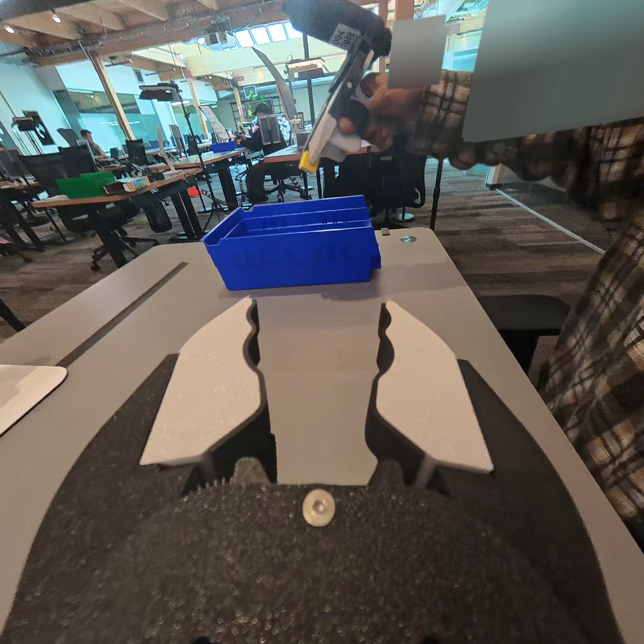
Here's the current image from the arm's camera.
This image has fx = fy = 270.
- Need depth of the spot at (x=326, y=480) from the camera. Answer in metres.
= 0.223
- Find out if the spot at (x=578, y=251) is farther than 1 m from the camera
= Yes.
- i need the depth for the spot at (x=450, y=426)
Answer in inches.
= 2.7
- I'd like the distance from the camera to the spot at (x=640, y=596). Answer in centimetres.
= 15.5
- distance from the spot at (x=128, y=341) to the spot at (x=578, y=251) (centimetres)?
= 280.7
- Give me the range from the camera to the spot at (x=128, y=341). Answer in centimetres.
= 40.9
